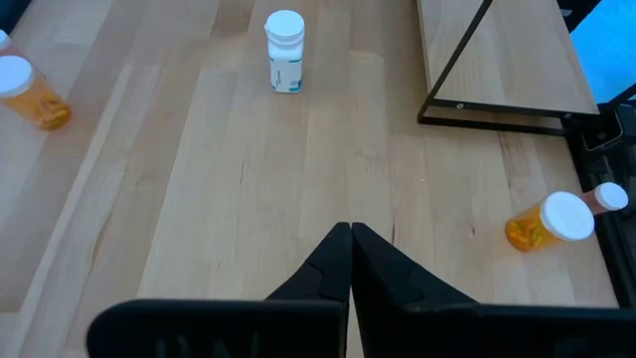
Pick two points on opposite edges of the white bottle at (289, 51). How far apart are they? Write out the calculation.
Actual size: about 3.6 cm
Opposite edges: (268, 51), (302, 51)
Size in pixels = 302 - 268 = 34 px
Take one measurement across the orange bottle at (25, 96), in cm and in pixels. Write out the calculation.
Actual size: about 4.1 cm
Opposite edges: (13, 109), (44, 78)
Size in pixels = sqrt((44 - 13)^2 + (109 - 78)^2) = 44 px
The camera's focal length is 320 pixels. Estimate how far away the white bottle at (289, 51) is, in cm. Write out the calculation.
Distance from the camera = focal length * actual size / size in pixels = 320 * 3.6 / 34 = 33.9 cm
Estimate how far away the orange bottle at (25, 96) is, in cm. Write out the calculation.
Distance from the camera = focal length * actual size / size in pixels = 320 * 4.1 / 44 = 29.8 cm
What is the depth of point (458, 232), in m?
0.342
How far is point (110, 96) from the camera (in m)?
0.376
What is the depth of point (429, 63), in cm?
37.6
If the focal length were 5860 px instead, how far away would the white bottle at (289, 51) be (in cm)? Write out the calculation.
Distance from the camera = focal length * actual size / size in pixels = 5860 * 3.6 / 34 = 620.5 cm
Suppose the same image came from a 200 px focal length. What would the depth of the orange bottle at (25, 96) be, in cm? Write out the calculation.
Distance from the camera = focal length * actual size / size in pixels = 200 * 4.1 / 44 = 18.6 cm
